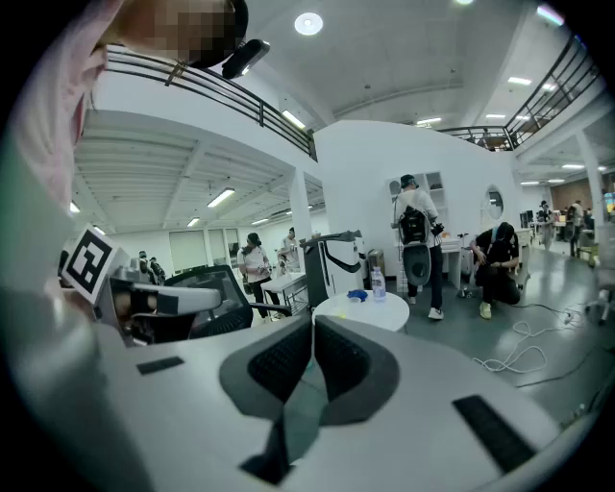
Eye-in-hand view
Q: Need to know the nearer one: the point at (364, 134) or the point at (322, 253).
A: the point at (322, 253)
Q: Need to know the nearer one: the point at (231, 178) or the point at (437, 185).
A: the point at (437, 185)
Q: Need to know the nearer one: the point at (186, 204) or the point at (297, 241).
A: the point at (297, 241)
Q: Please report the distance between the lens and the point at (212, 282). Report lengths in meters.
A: about 0.83 m
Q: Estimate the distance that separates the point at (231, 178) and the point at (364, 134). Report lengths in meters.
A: about 2.92 m
